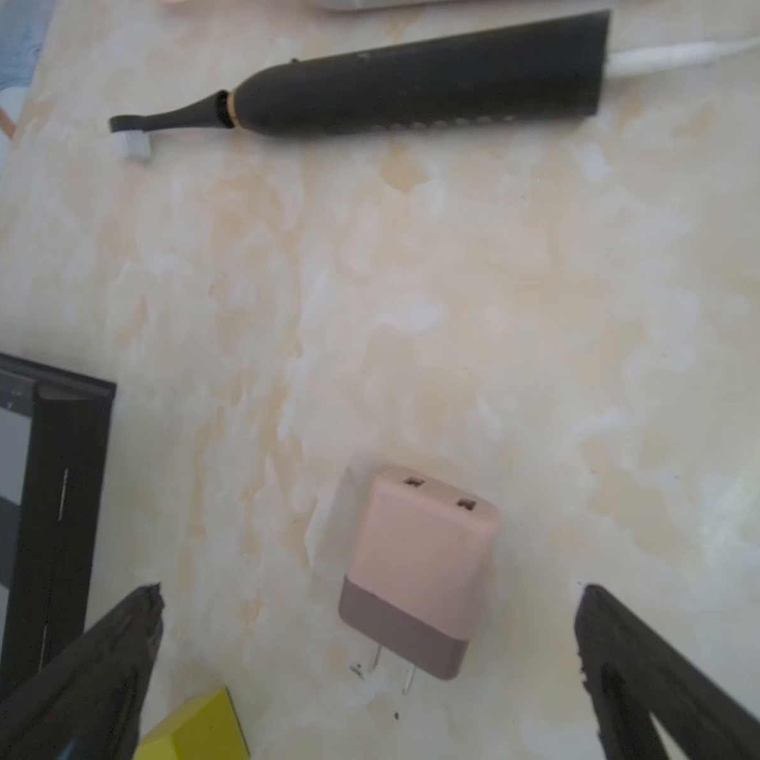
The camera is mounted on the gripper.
1. Test item: indicate whether the rounded pink USB adapter at (429, 529) is located left or right of the gripper.
Right
2. How far does the hand have to reach forward to get level with the rounded pink USB adapter at (429, 529)?
About 1.2 in
